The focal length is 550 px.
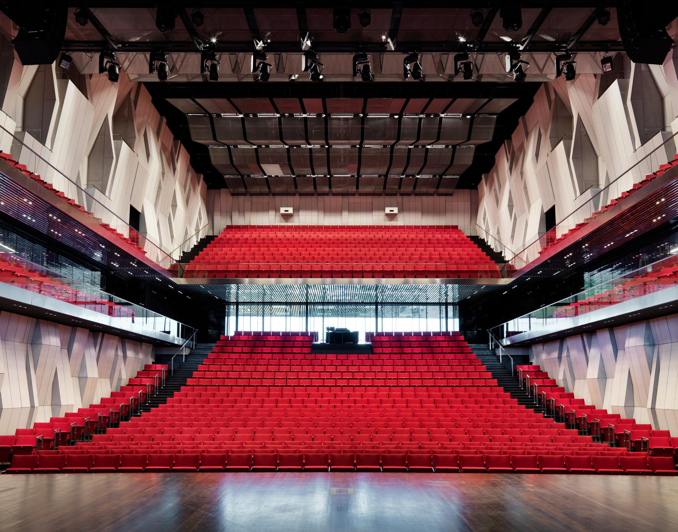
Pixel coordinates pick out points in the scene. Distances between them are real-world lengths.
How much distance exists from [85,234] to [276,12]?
6299 mm

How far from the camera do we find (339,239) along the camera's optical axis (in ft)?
71.0

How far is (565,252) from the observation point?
44.2 ft

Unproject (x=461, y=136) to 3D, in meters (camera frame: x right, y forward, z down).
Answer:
(4.20, 18.82, -4.45)

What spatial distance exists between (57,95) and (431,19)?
839 cm

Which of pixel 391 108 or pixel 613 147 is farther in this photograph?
pixel 391 108

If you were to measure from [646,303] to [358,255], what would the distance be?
1049cm

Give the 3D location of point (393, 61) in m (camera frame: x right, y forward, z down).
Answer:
(1.42, 14.28, -5.30)

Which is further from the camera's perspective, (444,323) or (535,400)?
(444,323)

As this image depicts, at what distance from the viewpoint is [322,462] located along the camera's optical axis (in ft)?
31.1

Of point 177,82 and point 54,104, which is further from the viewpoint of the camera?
point 177,82

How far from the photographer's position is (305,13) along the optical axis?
11.4 metres

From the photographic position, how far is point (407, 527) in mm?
5621

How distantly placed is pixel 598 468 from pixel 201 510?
21.9ft

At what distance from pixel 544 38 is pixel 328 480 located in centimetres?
965

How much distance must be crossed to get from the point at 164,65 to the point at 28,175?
3.56 metres

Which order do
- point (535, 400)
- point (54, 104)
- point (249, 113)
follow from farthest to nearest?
point (249, 113) → point (535, 400) → point (54, 104)

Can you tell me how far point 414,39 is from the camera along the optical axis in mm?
12055

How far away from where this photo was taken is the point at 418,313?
2238 centimetres

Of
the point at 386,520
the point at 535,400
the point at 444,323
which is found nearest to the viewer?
the point at 386,520

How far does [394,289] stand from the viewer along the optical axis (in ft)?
62.0

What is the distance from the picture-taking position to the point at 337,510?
6338mm

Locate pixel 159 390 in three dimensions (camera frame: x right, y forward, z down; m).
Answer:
(-5.05, 15.54, 3.51)
